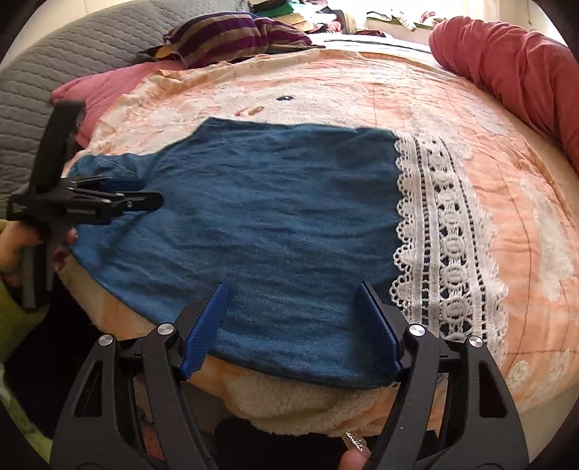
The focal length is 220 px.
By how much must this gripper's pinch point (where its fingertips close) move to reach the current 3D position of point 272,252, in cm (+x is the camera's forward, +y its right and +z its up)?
(0.1, -1.1, 2.4)

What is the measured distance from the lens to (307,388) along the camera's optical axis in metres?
0.094

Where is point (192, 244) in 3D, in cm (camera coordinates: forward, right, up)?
(14.4, -6.7, -0.9)

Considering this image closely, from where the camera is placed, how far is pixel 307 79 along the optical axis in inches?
15.46

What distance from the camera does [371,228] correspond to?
128 mm

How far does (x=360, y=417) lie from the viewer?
82 millimetres

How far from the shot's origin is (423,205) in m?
0.126

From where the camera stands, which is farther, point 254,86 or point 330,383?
point 254,86

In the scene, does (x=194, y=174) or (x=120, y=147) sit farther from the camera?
(x=120, y=147)

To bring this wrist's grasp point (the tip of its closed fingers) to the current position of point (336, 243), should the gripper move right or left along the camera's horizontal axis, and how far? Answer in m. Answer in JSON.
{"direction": "right", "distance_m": 0.026}

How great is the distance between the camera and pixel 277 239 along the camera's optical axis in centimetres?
13.6

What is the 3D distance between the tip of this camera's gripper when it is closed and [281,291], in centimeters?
1.6

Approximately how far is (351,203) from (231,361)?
4.78 inches

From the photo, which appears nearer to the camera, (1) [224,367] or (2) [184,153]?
(1) [224,367]

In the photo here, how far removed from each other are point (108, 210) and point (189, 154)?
123mm

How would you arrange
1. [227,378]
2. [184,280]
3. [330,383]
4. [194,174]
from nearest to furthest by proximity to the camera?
[330,383], [227,378], [184,280], [194,174]

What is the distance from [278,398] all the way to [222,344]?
0.044 meters

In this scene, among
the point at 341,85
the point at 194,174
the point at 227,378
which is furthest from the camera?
the point at 341,85

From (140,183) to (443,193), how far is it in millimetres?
303

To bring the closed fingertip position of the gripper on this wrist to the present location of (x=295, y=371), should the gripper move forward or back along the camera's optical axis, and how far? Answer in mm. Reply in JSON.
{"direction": "back", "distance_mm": 40}

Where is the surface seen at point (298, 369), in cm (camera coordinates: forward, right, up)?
(8.9, 0.4, -6.4)

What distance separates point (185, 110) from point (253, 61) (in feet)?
0.878

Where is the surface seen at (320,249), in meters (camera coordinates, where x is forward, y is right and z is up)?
(0.126, 0.018, -0.010)

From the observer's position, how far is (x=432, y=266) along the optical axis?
0.101 m

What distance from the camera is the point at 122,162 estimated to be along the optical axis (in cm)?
25.1

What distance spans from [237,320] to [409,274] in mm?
94

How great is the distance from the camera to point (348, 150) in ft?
0.554
